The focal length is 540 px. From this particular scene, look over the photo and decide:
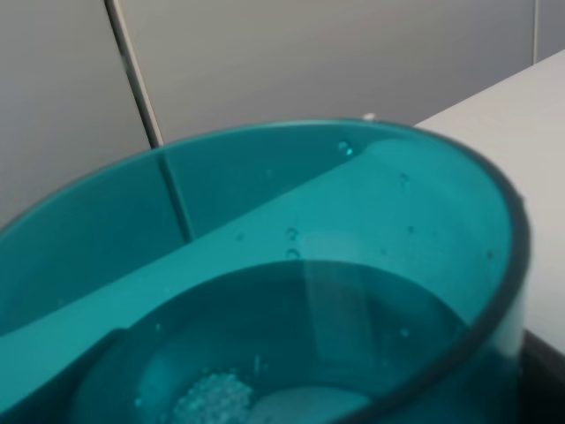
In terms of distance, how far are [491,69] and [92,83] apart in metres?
0.364

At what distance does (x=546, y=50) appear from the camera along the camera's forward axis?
52.7 centimetres

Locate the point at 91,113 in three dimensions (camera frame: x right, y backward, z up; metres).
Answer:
(-0.128, -0.363, 0.065)

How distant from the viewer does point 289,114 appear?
43.6 centimetres

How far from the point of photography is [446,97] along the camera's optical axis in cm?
50.3

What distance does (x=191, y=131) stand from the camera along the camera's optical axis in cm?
40.4

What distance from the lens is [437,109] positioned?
0.503 m

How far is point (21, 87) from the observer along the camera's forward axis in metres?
0.333

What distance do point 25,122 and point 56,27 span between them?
6.2cm

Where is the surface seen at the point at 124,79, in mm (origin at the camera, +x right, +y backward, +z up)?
(-107, -366, 88)

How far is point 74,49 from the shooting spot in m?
0.344

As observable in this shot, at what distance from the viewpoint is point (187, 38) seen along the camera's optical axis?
37.7 centimetres

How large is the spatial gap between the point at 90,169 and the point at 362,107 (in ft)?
0.754

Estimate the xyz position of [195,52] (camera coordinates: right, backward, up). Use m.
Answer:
(-0.061, -0.384, 0.112)

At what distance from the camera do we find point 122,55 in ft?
1.174
